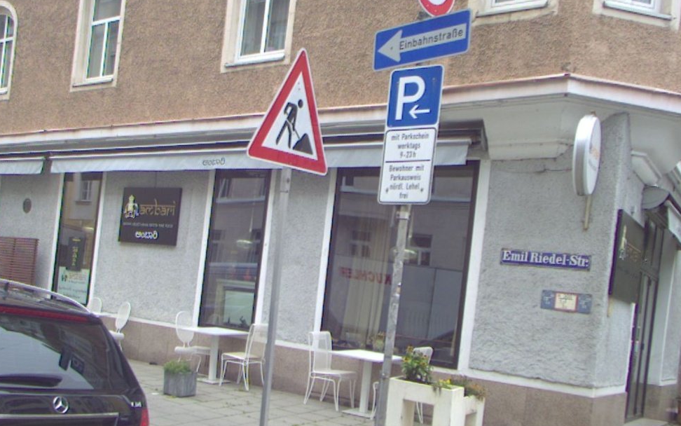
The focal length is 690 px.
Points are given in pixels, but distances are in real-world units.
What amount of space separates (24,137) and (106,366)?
1130 centimetres

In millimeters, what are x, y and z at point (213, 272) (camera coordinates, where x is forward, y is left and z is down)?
(10923, 2039, 909)

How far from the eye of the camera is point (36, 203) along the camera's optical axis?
523 inches

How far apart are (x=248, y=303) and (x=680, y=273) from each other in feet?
24.0

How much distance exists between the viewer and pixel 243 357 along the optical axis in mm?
9374

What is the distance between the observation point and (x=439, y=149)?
16.2 feet

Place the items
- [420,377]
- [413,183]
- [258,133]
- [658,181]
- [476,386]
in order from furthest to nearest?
[658,181]
[476,386]
[420,377]
[413,183]
[258,133]

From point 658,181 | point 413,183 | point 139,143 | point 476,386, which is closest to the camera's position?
point 413,183

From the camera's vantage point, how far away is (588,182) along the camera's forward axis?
7299 mm

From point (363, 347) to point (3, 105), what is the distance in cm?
977

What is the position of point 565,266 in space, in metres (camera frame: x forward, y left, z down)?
(7.93, -2.48, 0.60)

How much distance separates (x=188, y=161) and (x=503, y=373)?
5690mm

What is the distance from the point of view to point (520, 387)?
7.95 meters

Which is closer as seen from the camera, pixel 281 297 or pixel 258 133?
pixel 258 133

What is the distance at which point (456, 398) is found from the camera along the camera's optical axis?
6.56 metres

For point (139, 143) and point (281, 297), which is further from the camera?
point (139, 143)

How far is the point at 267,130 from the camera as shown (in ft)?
14.3

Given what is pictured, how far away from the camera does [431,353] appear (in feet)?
27.1

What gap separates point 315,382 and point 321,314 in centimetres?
105

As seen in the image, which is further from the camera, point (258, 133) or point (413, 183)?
point (413, 183)

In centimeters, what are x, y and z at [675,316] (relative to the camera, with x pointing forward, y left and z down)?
(1199, -559, 170)

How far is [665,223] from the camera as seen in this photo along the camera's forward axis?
1014 cm

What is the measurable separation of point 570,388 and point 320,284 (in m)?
3.51
